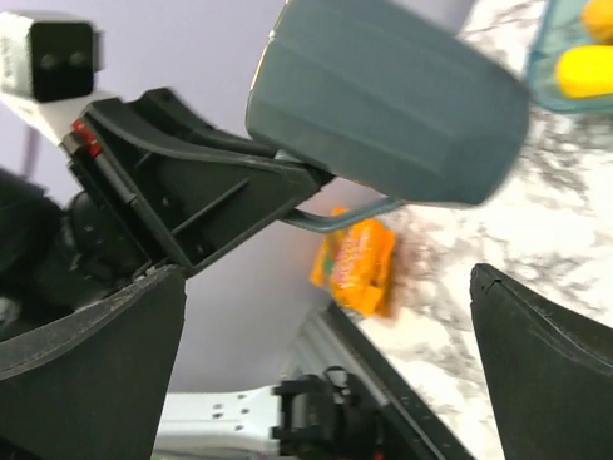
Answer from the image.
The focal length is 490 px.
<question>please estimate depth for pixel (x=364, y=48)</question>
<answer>That's 18.5 cm.</answer>
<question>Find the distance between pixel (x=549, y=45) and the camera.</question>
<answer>I'd say 49.9 cm.</answer>
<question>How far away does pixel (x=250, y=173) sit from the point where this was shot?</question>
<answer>It's about 24.6 cm away.</answer>
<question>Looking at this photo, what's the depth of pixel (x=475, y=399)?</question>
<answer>About 51.7 cm.</answer>
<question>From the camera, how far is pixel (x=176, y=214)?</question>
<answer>About 26.0 cm.</answer>
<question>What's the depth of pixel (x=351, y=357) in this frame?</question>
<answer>Close to 73.0 cm.</answer>
